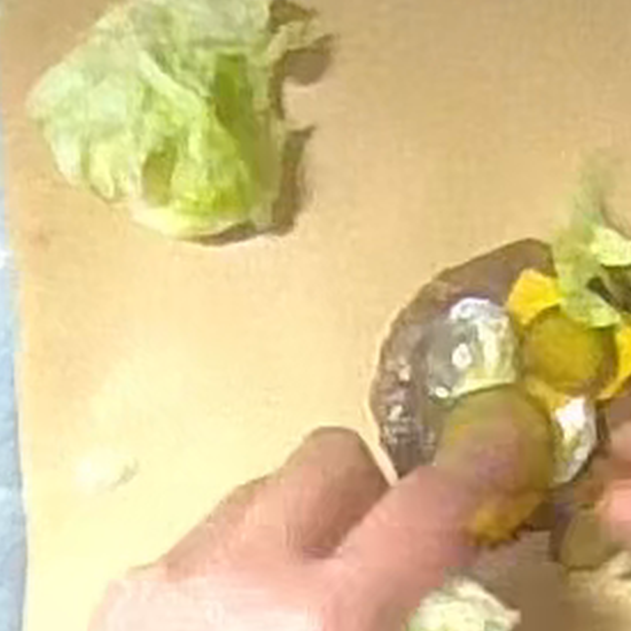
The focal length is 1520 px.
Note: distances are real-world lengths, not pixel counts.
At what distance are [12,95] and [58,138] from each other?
0.026m

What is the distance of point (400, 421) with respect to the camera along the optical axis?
1.505 ft

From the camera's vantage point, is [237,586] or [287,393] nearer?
[237,586]

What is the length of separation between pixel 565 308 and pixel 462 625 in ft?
0.356

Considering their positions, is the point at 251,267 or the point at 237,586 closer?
the point at 237,586

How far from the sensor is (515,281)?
1.492 ft

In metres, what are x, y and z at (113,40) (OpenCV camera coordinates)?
(-0.060, -0.082, 0.458)

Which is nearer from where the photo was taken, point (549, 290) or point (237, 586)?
point (237, 586)

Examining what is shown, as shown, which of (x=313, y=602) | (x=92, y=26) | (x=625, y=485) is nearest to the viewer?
(x=313, y=602)

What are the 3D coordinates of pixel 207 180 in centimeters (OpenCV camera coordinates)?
(-3.2, -3.9, 44.7)

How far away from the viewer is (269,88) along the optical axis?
0.468m

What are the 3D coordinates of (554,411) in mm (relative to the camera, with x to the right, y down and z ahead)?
(70, 28, 447)

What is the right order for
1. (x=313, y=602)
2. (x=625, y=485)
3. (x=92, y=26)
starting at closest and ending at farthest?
(x=313, y=602)
(x=625, y=485)
(x=92, y=26)

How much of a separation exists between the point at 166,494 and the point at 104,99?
0.404 feet

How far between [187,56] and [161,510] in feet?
0.459

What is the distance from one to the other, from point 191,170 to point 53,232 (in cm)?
6.0

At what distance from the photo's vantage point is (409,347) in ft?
1.498

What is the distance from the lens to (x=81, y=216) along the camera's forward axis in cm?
48.4

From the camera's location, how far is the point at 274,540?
15.33 inches

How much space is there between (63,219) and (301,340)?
0.279 ft

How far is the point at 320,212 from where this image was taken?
479mm

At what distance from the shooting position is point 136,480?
1.573 ft

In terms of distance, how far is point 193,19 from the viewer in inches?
17.97
